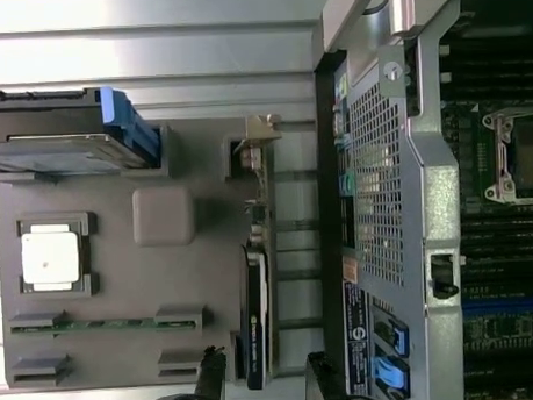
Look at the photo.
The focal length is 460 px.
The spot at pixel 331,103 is 17 mm above the tabletop.
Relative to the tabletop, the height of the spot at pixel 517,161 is 17 mm.
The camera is 367 mm above the tabletop.
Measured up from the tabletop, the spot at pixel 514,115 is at 18 mm.
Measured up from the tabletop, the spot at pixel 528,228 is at 17 mm.
